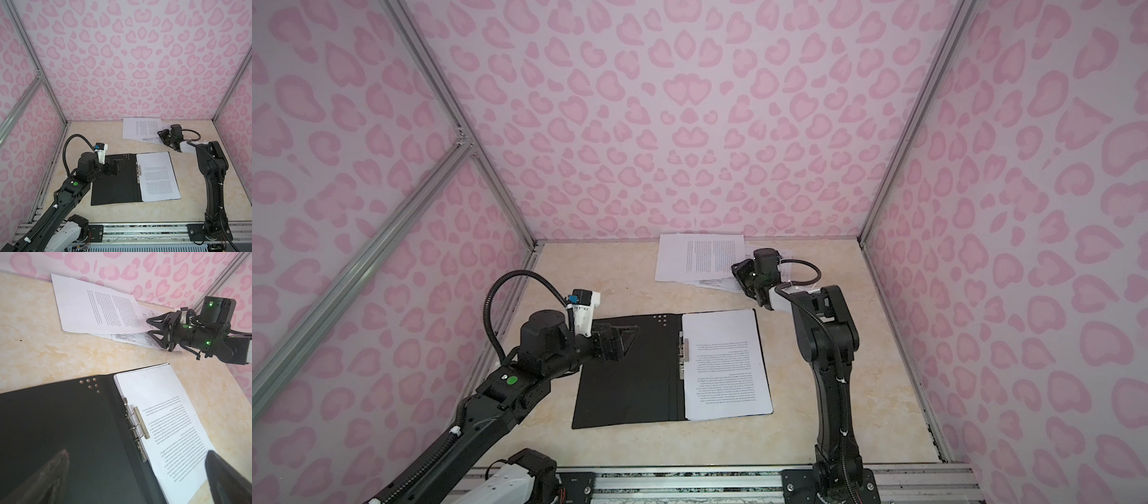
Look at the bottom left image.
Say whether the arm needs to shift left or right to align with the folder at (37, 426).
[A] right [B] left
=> B
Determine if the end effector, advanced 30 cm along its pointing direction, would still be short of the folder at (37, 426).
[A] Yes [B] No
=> B
